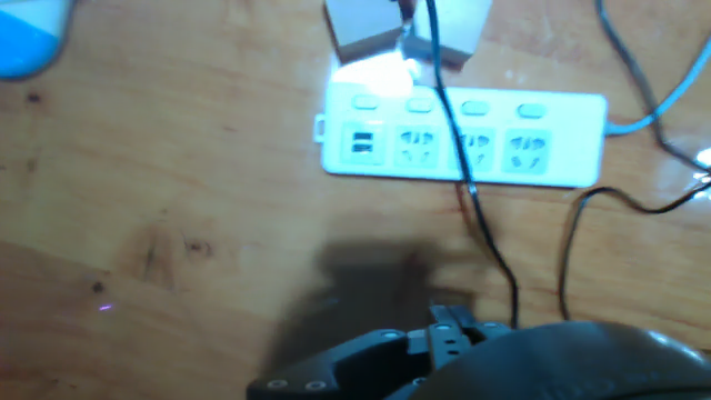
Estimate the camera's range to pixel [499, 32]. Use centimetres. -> 40.9cm
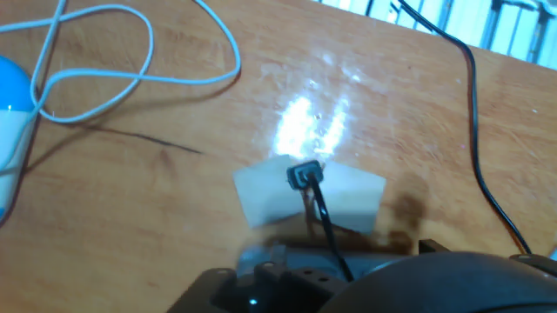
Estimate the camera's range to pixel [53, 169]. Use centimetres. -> 37.2cm
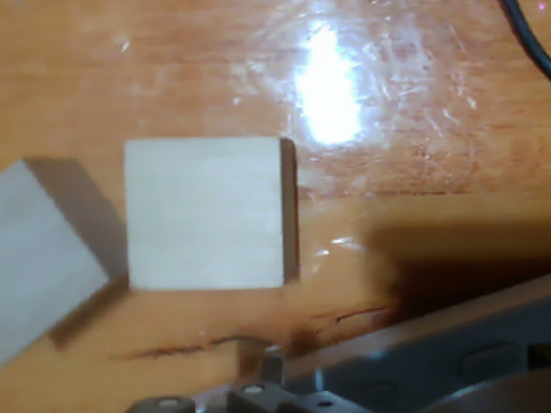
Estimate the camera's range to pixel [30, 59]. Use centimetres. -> 28.1cm
